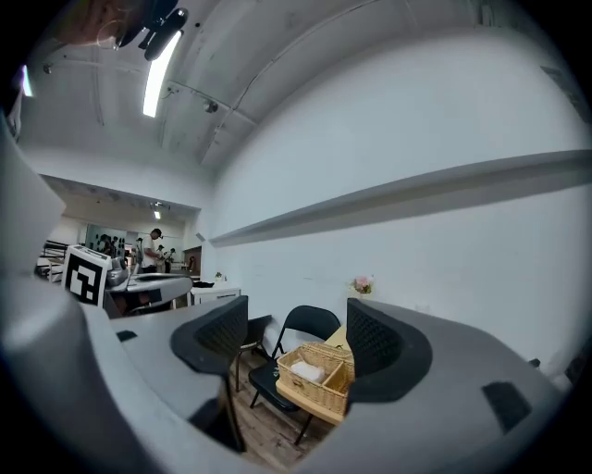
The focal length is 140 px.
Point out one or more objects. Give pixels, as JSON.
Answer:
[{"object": "box", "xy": [314, 374]}]

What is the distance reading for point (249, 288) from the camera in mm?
1545

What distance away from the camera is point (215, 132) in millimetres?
1755

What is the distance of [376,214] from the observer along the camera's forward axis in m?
0.748

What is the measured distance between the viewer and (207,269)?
2450 mm

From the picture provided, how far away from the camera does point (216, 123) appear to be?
5.879 ft

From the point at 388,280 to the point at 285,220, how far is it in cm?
92.4

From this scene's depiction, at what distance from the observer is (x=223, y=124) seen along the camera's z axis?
1.659 meters

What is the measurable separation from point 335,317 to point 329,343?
262 mm

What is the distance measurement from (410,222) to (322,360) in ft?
2.462

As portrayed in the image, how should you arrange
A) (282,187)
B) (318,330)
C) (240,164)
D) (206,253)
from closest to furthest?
(318,330) → (282,187) → (240,164) → (206,253)

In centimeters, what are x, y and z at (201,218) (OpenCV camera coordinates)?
(-196.1, -30.9, 258.0)

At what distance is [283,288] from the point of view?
1.178 m

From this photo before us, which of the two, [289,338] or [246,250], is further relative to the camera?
[246,250]

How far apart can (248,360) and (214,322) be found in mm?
1748

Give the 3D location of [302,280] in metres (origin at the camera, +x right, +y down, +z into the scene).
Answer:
(0.058, 0.360, 1.054)

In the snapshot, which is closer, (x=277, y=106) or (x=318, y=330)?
(x=318, y=330)

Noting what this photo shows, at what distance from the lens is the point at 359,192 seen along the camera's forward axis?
69.7 cm
